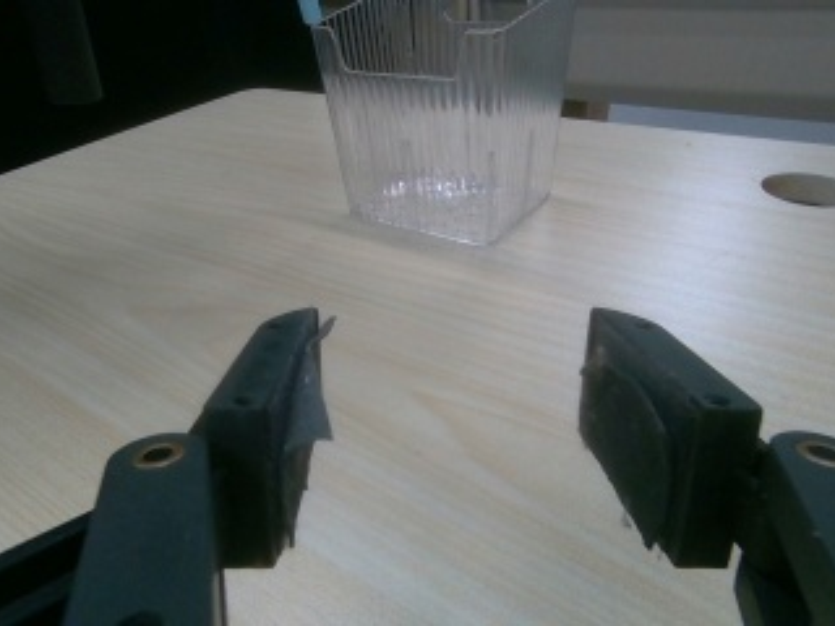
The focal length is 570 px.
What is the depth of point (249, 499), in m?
0.071
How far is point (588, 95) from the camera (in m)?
1.575
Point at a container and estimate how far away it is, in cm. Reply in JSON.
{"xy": [444, 110], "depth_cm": 26.6}
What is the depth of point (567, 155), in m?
0.396
